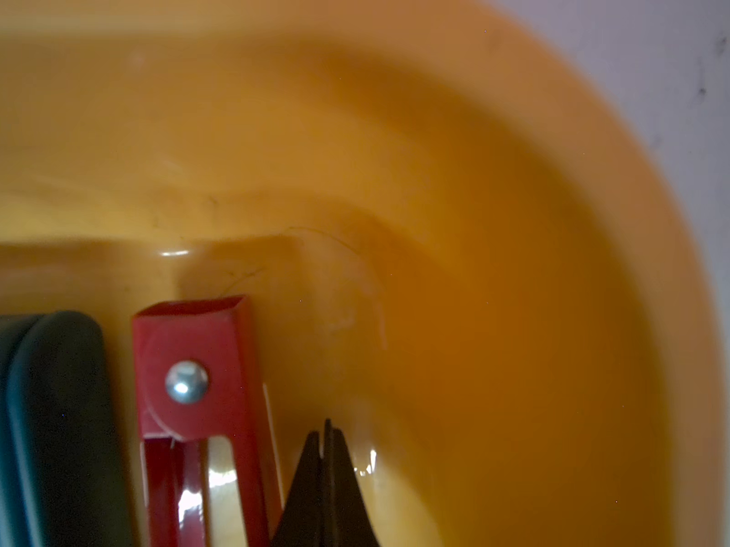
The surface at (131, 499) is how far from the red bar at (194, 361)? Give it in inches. The estimated distance from the surface at (131, 499) to the red bar at (194, 361) is 2.5 inches.
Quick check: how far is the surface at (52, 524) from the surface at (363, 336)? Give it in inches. The distance from the surface at (52, 524) to the surface at (363, 336) is 3.5 inches.
